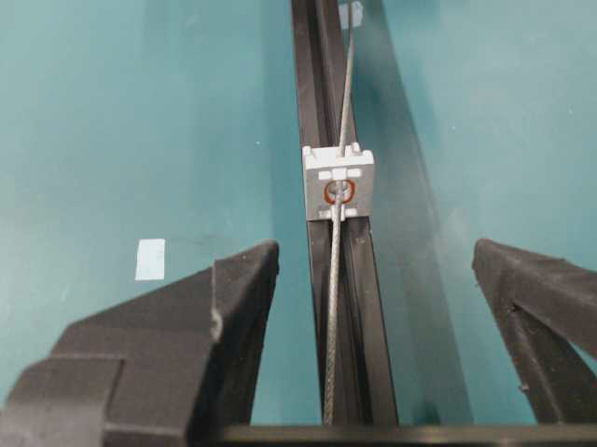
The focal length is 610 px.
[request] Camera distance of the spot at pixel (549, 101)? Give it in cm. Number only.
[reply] 26.1
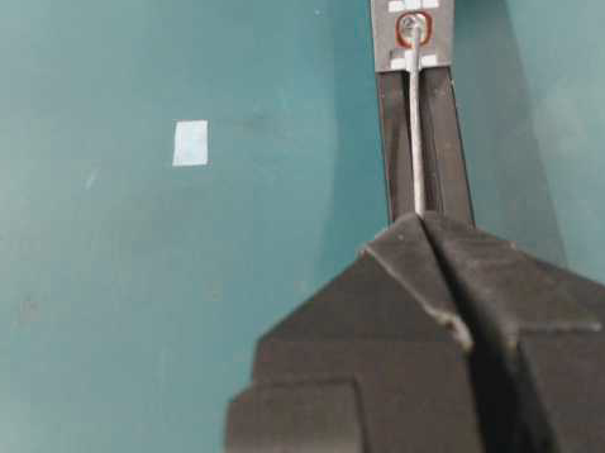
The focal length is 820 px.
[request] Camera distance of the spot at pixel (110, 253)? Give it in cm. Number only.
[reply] 24.1
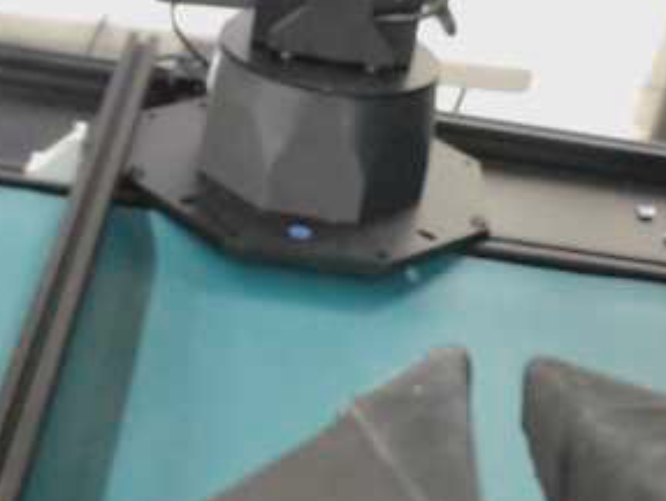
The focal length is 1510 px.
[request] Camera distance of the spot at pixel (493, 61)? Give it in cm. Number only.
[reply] 141.5
